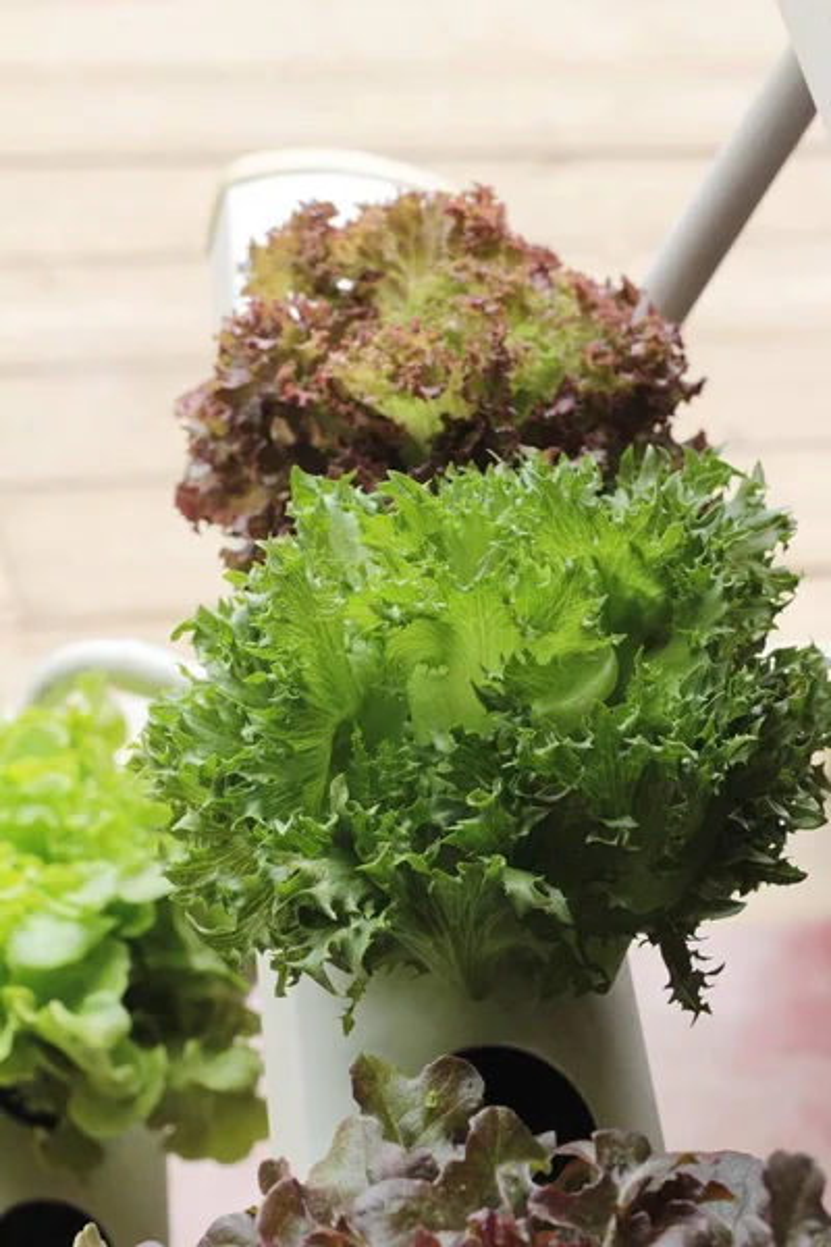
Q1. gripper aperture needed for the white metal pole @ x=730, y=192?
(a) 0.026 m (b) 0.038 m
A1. (a)

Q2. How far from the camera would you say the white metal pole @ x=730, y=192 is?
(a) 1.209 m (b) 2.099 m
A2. (a)

